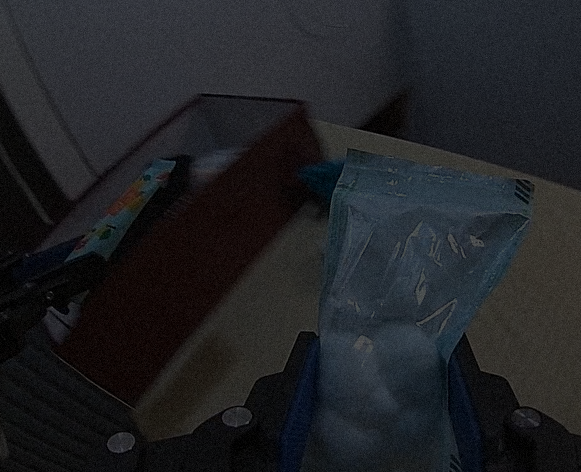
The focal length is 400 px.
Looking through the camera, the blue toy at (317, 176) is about three hundred sixty-four millimetres away.
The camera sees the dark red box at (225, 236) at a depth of three hundred forty-four millimetres.
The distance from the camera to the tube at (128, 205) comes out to two hundred thirty-three millimetres.
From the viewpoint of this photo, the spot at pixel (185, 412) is two hundred ninety-five millimetres away.
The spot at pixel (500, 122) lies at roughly six hundred seventy-nine millimetres from the camera.
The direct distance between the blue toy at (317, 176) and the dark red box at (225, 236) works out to one hundred one millimetres.
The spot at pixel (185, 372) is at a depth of three hundred twenty-three millimetres.
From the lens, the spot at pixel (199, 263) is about three hundred thirty-two millimetres away.
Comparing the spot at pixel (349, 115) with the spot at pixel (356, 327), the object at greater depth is the spot at pixel (349, 115).
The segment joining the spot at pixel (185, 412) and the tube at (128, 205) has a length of one hundred seventy-one millimetres.
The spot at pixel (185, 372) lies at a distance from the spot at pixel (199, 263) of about ninety-five millimetres.
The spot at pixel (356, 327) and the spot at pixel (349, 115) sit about six hundred thirty millimetres from each other.
